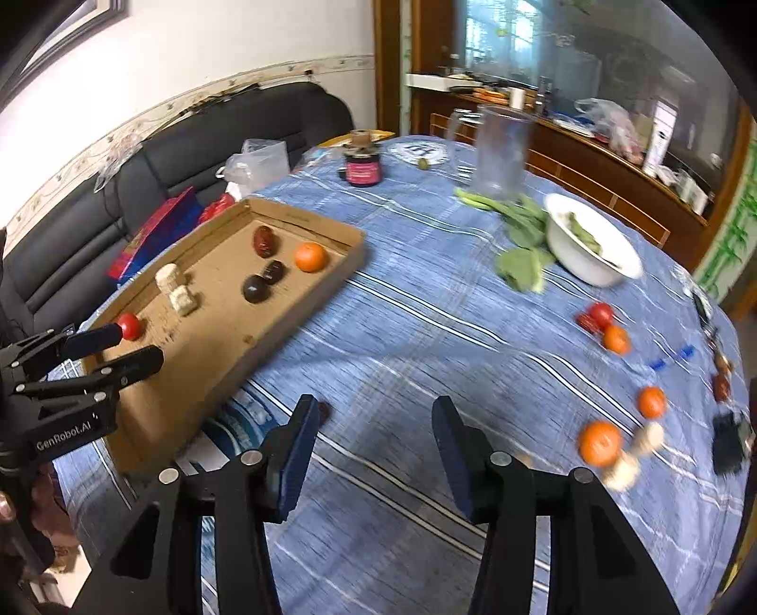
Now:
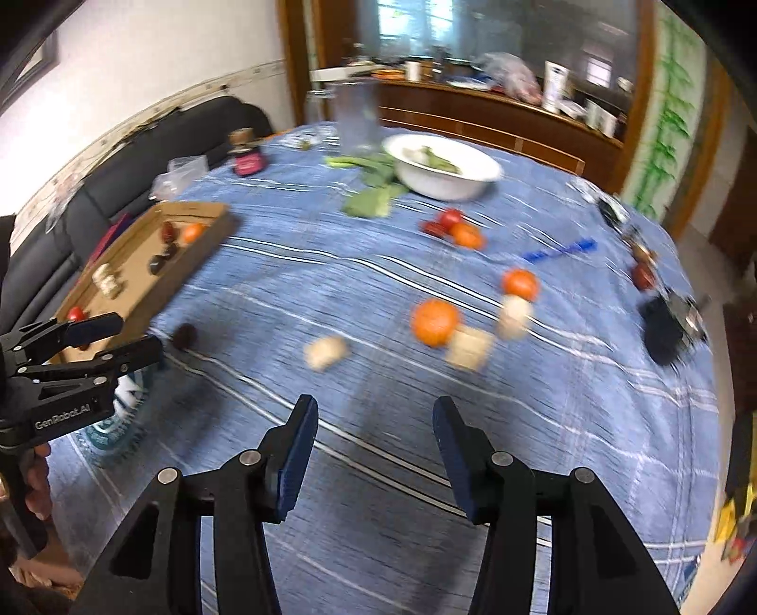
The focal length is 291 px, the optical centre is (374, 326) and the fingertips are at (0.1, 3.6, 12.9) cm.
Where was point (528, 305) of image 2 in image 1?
[660, 428]
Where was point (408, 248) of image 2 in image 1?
[567, 342]
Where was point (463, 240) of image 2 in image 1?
[613, 344]
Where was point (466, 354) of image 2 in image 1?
[622, 480]
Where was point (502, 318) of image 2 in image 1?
[641, 439]
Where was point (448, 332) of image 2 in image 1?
[612, 459]
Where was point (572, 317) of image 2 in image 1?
[677, 433]
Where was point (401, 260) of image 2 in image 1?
[569, 363]
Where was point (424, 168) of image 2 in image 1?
[580, 245]
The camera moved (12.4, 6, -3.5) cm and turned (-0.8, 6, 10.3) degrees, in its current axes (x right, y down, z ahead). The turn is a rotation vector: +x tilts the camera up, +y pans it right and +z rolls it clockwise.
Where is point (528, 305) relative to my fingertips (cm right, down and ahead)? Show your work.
Match in image 1: (660, 428)
Lens distortion: too large to triangulate
Depth by eye ≈ 20.2 cm
Right of the camera ≈ 11.9 cm
Down from the camera ≈ -1.6 cm
From the fingertips = (right, down, depth) - fingertips = (11.9, -1.6, 20.2) - (0.1, 3.6, 12.9) = (11.8, -5.2, 7.3) cm
Is that point where the fingertips would close? no
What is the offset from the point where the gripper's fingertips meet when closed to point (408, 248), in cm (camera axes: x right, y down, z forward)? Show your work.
Match in image 1: (567, 342)
Lens distortion: too large to triangulate
Depth by eye ≈ 27.3 cm
Right of the camera ≈ 3.3 cm
Down from the camera ≈ -7.5 cm
From the fingertips = (right, down, depth) - fingertips = (3.3, -7.5, 27.3) - (0.1, 3.6, 12.9) = (3.2, -11.1, 14.4) cm
Is that point where the fingertips would close? no
